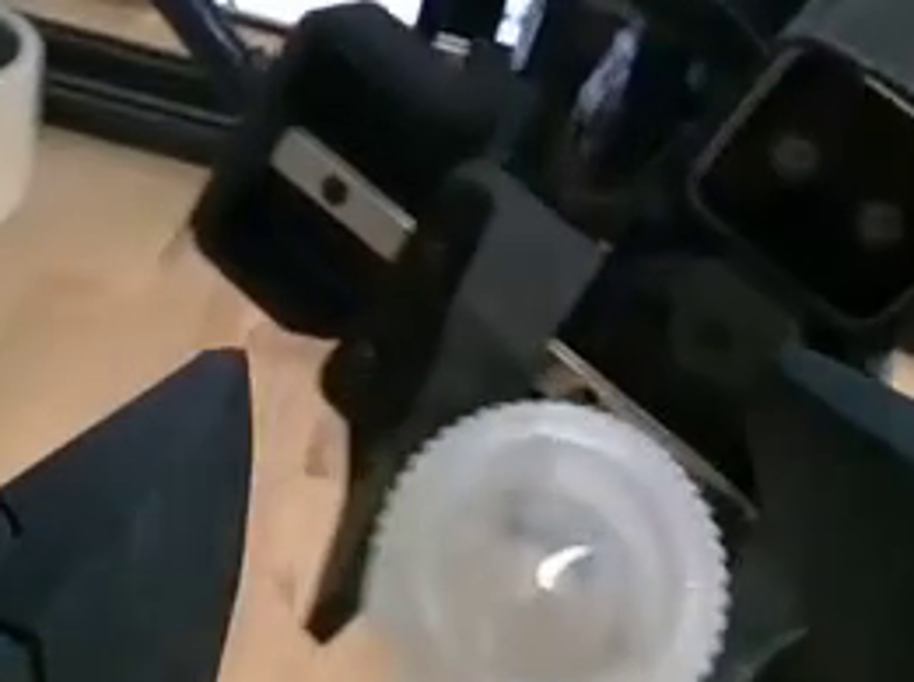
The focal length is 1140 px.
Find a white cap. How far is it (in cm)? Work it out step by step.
Position in the image: (548, 578)
Edge pixels: (365, 592), (726, 592)
Apparent span = 726 - 365 = 361 px
True span ~ 3.2 cm
Depth = focal length * true span / apparent span = 1140 * 3.2 / 361 = 10.1 cm
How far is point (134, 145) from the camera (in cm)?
57.2
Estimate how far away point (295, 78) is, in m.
0.22
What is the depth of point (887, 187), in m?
0.18
